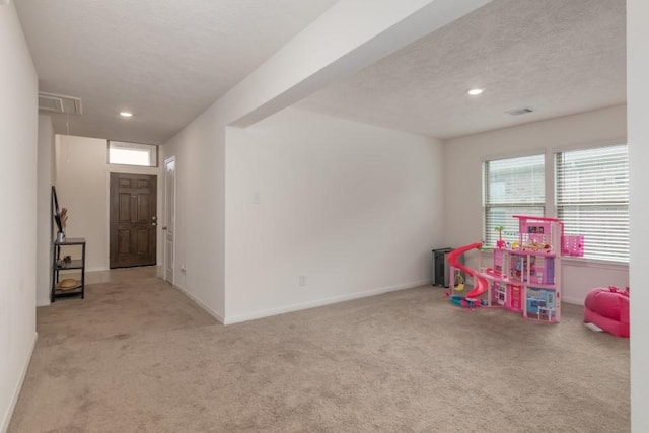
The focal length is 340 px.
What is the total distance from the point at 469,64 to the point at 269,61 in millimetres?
1696

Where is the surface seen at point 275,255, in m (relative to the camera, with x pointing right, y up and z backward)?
(-0.59, -0.46, -4.09)

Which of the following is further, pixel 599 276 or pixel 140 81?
pixel 599 276

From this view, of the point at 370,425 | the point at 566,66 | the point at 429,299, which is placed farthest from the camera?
the point at 429,299

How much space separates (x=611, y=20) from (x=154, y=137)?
589 cm

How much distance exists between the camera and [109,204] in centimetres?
716

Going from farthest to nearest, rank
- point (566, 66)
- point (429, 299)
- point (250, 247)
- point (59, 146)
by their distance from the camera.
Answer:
point (59, 146) → point (429, 299) → point (250, 247) → point (566, 66)

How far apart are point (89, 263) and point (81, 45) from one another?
5.77m

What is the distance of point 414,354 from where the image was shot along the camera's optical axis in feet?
9.67

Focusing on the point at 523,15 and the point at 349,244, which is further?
the point at 349,244

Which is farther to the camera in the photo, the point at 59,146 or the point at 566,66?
the point at 59,146

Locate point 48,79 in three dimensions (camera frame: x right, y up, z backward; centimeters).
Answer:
(-262, 130, -325)

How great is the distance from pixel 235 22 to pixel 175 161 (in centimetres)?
369

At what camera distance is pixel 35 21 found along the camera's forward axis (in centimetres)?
231

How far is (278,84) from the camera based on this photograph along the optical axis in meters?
2.71

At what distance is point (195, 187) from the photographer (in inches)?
183

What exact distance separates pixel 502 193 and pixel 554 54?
2863mm

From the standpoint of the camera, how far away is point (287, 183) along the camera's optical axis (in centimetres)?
419

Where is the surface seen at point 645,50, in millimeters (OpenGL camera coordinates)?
(943, 488, -1007)

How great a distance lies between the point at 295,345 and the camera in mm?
3145

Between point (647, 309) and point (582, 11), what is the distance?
2.10 meters

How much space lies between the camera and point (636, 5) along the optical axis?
1.04m

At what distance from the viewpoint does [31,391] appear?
7.63ft
